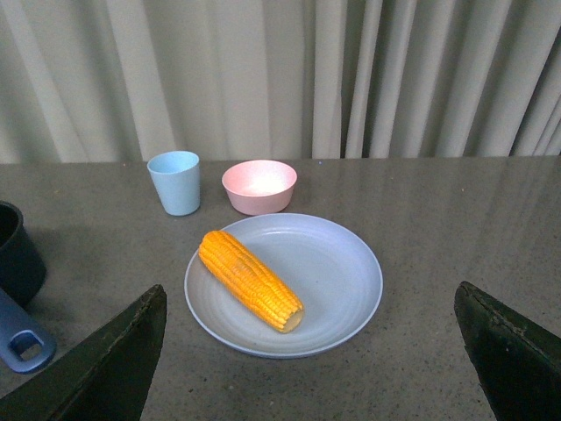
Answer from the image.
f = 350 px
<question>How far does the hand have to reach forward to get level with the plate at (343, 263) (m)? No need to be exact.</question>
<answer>About 0.28 m</answer>
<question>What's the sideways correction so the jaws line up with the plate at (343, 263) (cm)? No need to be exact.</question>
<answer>Right by 7 cm</answer>
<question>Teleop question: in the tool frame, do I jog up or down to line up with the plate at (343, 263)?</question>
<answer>Down</answer>
